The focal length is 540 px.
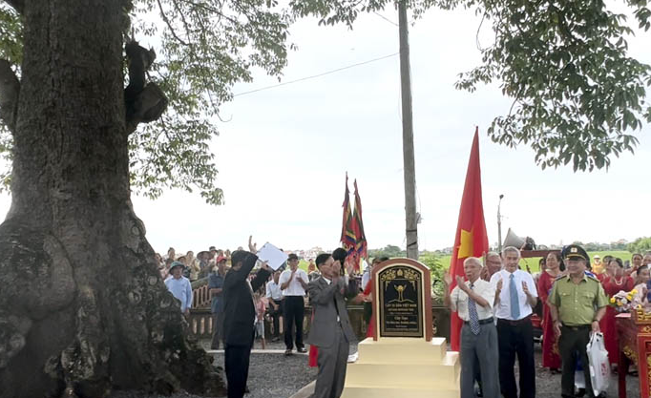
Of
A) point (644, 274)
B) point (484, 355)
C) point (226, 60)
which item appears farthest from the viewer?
point (226, 60)

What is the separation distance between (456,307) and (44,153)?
17.8 feet

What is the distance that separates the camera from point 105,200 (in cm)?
710

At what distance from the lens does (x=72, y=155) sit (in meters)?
6.93

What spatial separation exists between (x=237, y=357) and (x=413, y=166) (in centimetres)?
695

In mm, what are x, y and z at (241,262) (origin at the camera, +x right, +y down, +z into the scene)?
(-985, 764, 6517)

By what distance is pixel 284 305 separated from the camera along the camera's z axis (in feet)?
35.9

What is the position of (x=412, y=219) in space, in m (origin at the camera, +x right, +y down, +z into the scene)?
(1.94, 0.44, 11.73)

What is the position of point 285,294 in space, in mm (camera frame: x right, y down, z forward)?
(-773, 1910, 10855)

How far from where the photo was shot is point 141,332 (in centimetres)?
675

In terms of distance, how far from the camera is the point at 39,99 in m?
7.09

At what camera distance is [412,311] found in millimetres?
7241

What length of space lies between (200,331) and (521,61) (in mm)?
10110

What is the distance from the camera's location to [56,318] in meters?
6.58

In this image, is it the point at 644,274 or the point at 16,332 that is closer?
the point at 16,332

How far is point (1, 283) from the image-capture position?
245 inches

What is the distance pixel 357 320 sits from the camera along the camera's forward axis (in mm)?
12887

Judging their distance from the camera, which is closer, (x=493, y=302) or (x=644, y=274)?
(x=493, y=302)

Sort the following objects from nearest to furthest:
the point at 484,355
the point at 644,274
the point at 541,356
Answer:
the point at 484,355
the point at 644,274
the point at 541,356

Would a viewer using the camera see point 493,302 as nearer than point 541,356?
Yes

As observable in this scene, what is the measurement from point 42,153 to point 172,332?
2754 millimetres

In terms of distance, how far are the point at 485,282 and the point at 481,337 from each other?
630mm

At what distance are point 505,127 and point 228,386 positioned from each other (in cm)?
527
